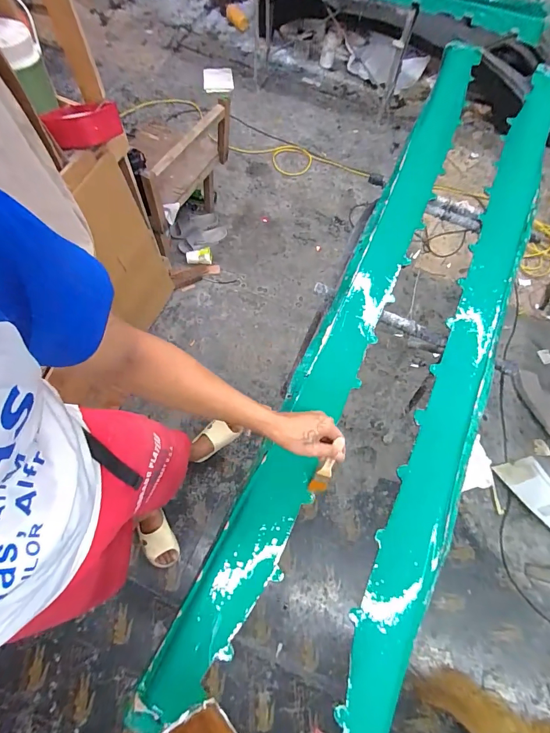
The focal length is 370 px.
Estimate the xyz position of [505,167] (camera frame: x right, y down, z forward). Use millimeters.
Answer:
(647, -563, 1037)

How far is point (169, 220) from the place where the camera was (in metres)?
1.512

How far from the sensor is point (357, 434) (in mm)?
1515

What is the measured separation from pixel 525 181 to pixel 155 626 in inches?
68.75

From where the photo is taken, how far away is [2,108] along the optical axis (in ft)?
2.261

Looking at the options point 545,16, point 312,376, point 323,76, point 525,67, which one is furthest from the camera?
point 323,76

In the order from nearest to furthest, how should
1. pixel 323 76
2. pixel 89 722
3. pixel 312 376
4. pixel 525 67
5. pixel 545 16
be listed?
pixel 312 376 < pixel 89 722 < pixel 545 16 < pixel 525 67 < pixel 323 76

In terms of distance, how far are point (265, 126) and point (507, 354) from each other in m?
1.886

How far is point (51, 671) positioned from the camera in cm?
117.6

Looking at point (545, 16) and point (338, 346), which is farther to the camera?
point (545, 16)

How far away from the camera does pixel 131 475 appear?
61.8cm

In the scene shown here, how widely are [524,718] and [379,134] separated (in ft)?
8.709

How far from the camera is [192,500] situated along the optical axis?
4.568ft

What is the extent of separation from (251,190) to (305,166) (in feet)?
1.139

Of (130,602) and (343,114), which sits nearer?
(130,602)

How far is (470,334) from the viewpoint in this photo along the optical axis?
0.795 metres

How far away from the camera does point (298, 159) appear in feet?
6.785

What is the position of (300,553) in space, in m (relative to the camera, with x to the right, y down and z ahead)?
(0.089, 0.667, 1.348)

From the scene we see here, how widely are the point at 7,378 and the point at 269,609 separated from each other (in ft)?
4.380

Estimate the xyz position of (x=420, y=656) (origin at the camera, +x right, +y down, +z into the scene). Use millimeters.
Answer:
(473, 944, 1255)

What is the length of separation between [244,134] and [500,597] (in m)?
2.609

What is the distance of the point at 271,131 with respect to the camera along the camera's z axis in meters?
2.189

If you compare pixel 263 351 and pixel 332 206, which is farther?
pixel 332 206
